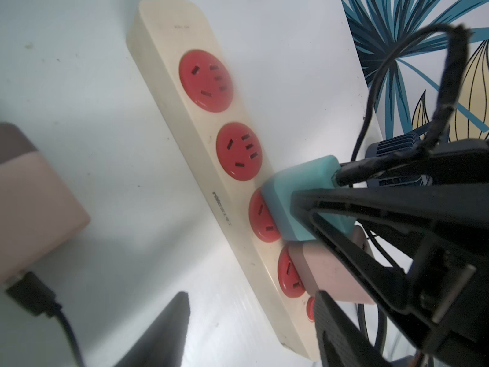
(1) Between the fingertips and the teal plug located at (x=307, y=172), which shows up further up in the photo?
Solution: The teal plug located at (x=307, y=172).
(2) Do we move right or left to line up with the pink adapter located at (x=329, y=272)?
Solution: right
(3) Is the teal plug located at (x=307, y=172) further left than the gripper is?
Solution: No.
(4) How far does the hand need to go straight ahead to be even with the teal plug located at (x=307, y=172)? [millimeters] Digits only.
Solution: 45
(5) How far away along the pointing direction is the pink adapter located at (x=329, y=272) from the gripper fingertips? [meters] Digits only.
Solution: 0.026
